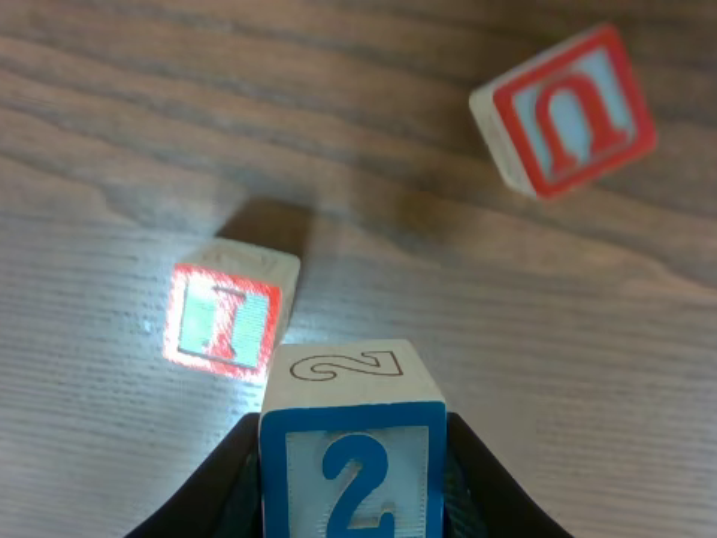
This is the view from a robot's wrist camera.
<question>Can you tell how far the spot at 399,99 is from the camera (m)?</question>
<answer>0.141 m</answer>
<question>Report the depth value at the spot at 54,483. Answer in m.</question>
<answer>0.186 m</answer>
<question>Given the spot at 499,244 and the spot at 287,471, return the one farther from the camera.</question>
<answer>The spot at 499,244</answer>
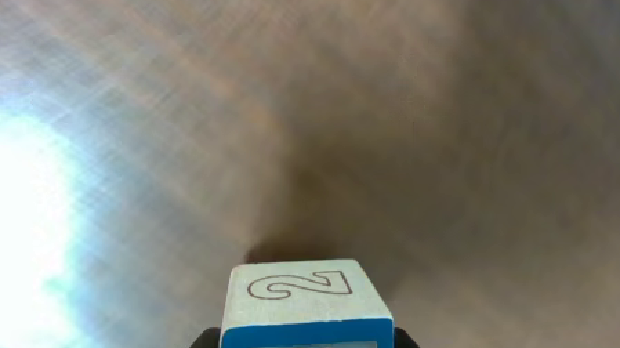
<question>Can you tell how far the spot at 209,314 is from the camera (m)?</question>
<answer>0.109 m</answer>
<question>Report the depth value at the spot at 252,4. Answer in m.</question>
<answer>0.097 m</answer>
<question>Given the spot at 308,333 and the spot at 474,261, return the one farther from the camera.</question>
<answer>The spot at 474,261</answer>
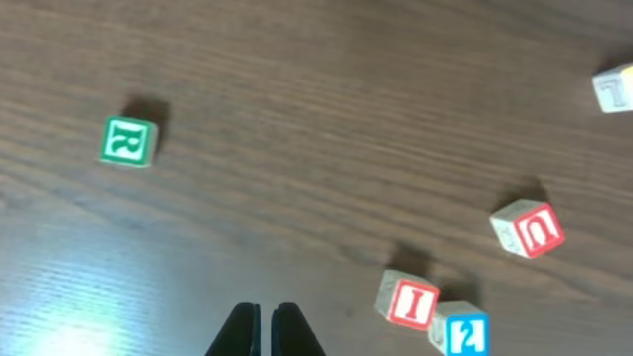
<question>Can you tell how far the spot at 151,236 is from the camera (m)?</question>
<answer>0.334 m</answer>
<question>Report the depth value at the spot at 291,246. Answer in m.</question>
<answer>0.353 m</answer>
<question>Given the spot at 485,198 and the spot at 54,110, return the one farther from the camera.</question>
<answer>The spot at 485,198</answer>
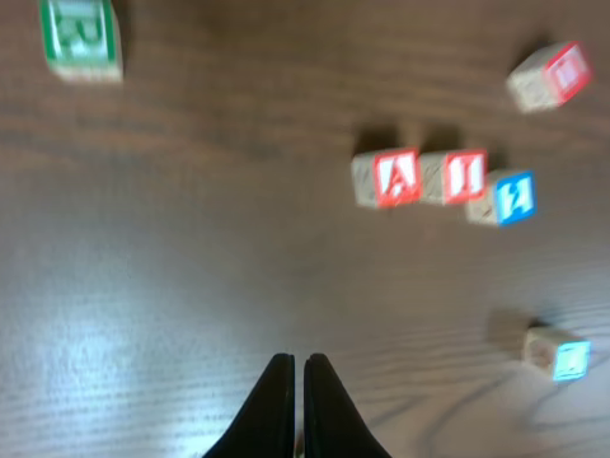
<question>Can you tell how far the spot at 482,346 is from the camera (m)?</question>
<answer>0.322 m</answer>
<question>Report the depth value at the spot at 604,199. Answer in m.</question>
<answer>0.337 m</answer>
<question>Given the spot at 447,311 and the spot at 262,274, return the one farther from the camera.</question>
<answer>The spot at 447,311</answer>
